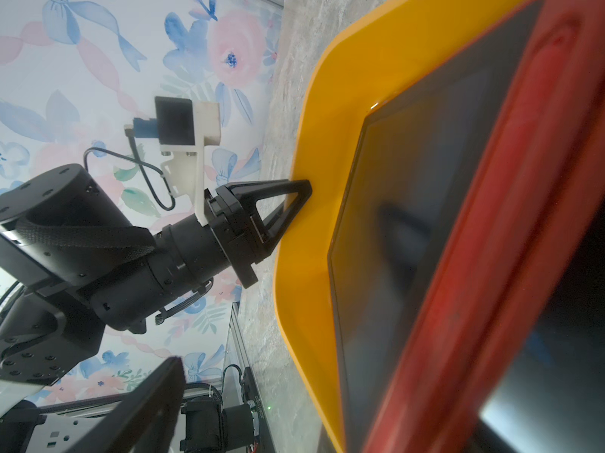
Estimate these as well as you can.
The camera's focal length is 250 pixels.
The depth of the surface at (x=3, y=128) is 48.0 cm.
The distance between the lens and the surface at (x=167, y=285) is 20.7 cm.
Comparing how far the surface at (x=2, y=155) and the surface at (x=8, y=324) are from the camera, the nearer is the surface at (x=8, y=324).
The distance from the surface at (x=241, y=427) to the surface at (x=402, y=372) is 54.4 cm.
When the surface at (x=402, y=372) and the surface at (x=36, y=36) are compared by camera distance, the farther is the surface at (x=36, y=36).
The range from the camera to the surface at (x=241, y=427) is 49.1 cm.
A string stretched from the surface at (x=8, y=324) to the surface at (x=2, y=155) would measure 54.5 cm.
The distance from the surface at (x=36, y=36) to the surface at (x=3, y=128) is 18.0 cm.
